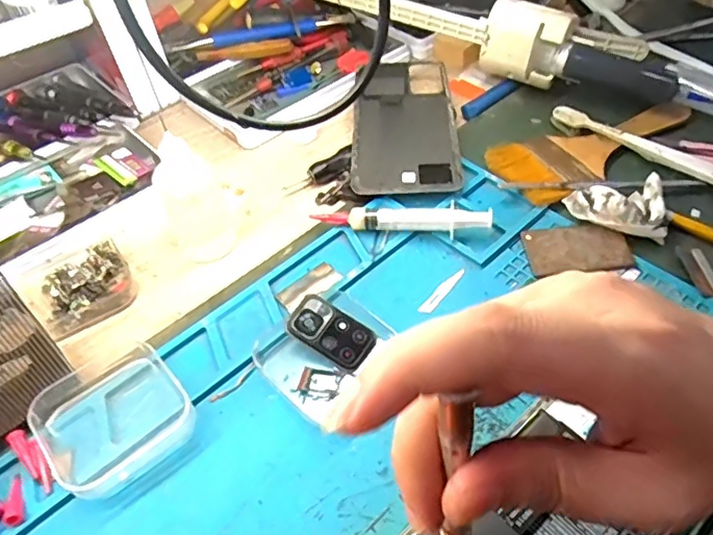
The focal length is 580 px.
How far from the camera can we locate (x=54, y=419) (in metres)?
0.295

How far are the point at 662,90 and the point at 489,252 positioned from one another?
20.5 centimetres

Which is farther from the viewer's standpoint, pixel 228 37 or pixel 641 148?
pixel 228 37

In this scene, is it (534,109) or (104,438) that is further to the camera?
(534,109)

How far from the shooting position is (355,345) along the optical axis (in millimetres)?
307

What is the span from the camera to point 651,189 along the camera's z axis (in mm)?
349

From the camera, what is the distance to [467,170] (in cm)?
39.7

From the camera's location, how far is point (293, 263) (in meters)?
0.357

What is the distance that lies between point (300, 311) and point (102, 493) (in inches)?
4.85

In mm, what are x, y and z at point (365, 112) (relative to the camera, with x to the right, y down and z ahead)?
(7, -116, 436)

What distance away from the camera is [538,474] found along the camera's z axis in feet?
0.510

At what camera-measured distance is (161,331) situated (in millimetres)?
336

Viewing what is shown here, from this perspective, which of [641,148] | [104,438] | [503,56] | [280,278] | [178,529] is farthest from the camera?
[503,56]

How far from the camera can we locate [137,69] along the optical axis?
1.484 feet

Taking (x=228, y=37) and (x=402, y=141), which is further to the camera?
(x=228, y=37)

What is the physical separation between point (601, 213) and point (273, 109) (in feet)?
0.893

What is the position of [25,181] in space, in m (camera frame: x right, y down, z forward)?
(-0.235, -0.061, 0.427)

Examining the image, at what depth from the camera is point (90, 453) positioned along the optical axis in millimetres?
282

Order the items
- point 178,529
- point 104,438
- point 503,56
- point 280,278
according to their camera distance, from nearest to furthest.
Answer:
point 178,529
point 104,438
point 280,278
point 503,56

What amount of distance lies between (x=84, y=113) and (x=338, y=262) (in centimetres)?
24.7

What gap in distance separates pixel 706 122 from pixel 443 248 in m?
0.236

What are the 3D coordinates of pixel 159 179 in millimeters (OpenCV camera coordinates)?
(-111, -50, 335)

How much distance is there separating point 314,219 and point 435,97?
0.151m
